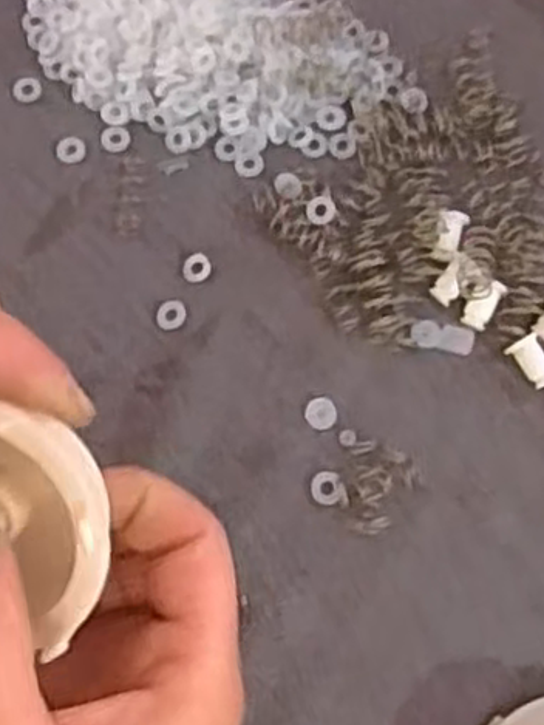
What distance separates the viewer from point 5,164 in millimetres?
335

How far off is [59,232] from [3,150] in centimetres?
3.7

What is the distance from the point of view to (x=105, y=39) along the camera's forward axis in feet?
1.082

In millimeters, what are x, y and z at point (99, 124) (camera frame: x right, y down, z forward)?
(-58, -80, 334)

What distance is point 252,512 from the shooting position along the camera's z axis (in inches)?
11.92

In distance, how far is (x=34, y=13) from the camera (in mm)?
344

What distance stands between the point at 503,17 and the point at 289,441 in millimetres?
168

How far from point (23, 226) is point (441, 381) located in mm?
144

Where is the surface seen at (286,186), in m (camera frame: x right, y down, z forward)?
(0.005, -0.058, 0.324)

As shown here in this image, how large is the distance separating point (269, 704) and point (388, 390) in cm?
9.2

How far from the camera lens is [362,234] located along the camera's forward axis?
315 millimetres

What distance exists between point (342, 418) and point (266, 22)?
0.134 metres

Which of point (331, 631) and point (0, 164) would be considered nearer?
point (331, 631)

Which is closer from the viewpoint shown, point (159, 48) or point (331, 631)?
point (331, 631)

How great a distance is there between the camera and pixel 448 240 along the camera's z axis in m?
0.313

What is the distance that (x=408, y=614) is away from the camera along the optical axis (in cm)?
29.4

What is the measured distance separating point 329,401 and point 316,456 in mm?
17

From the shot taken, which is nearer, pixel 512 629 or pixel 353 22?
pixel 512 629

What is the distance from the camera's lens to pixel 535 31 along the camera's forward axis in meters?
0.342

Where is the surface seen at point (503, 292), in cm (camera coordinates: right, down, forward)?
(7.2, -2.2, 30.9)

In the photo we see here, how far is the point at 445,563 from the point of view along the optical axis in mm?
297
